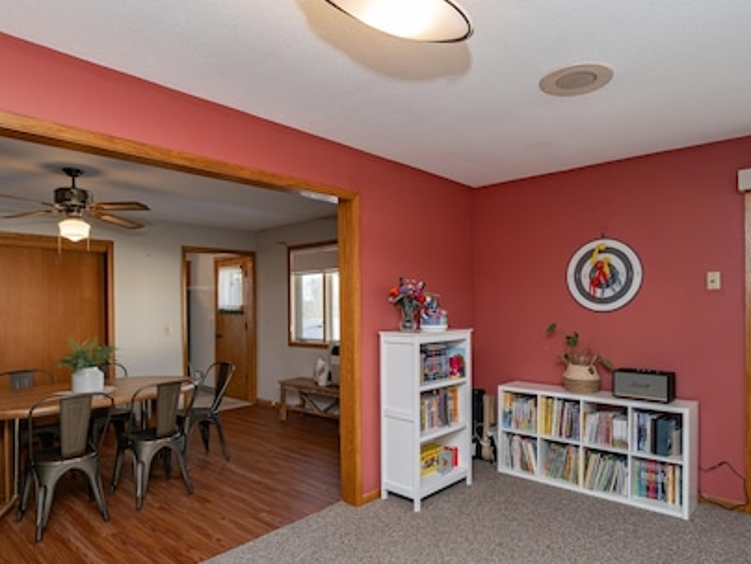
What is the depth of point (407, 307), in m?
3.49
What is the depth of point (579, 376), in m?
3.57
